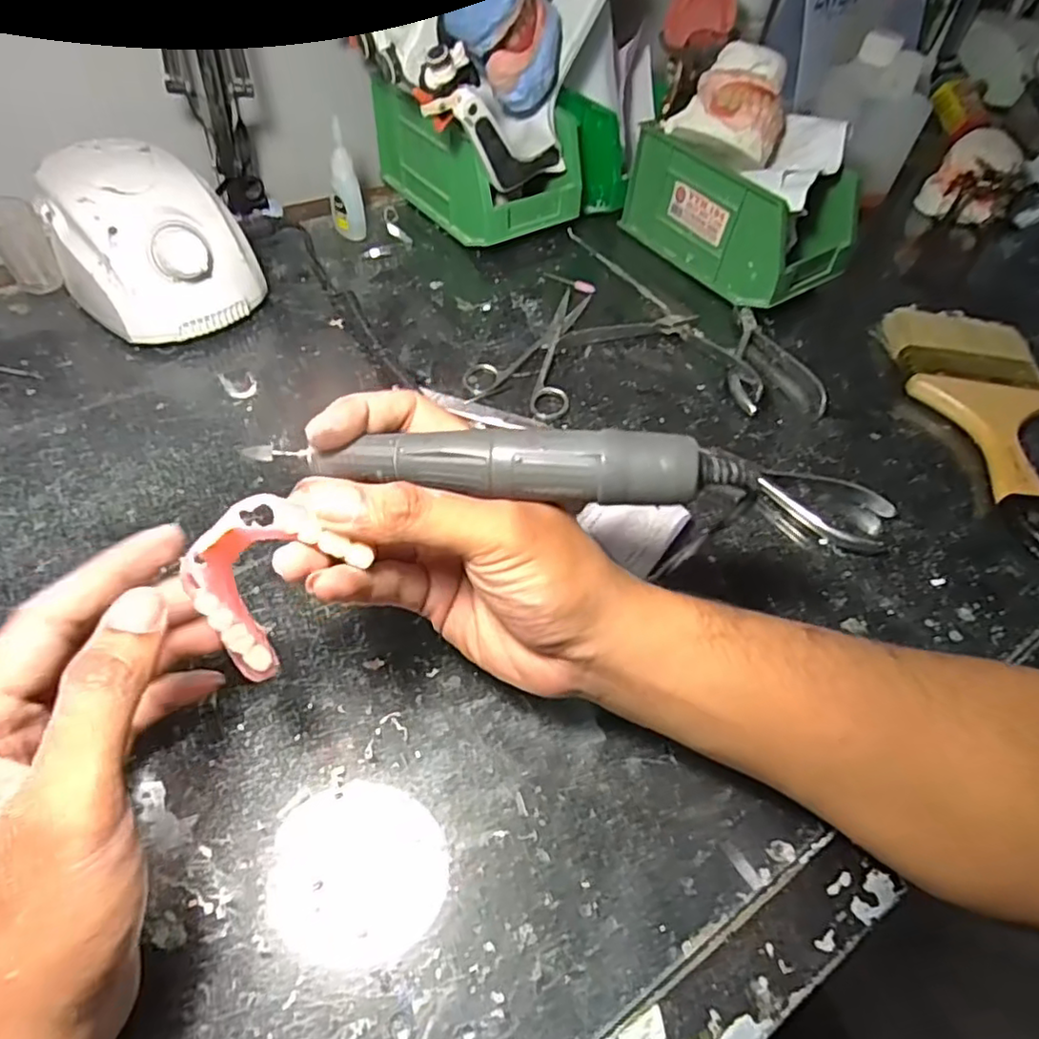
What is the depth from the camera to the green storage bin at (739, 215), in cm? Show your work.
Edge pixels: (626, 195), (853, 249)
Real size parallel to the image plane ~ 19.2 cm
Size in pixels = sqrt((853 - 626)**2 + (249 - 195)**2) = 233 px
Focal length ~ 640 px
Depth = focal length * real size / size in pixels = 640 * 19.2 / 233 = 52.7 cm
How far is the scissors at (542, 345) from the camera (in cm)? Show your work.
Edge pixels: (576, 280), (544, 423)
Real size parallel to the image plane ~ 10.5 cm
Size in pixels = sqrt((576 - 544)**2 + (423 - 280)**2) = 147 px
Depth = focal length * real size / size in pixels = 640 * 10.5 / 147 = 45.7 cm
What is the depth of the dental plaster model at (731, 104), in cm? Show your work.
Edge pixels: (766, 46), (724, 152)
Real size parallel to the image plane ~ 8.5 cm
Size in pixels = sqrt((766 - 724)**2 + (152 - 46)**2) = 114 px
Depth = focal length * real size / size in pixels = 640 * 8.5 / 114 = 47.7 cm
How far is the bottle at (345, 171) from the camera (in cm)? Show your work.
Edge pixels: (334, 116), (352, 241)
Real size parallel to the image plane ~ 9.9 cm
Size in pixels = sqrt((352 - 334)**2 + (241 - 116)**2) = 126 px
Depth = focal length * real size / size in pixels = 640 * 9.9 / 126 = 50.3 cm
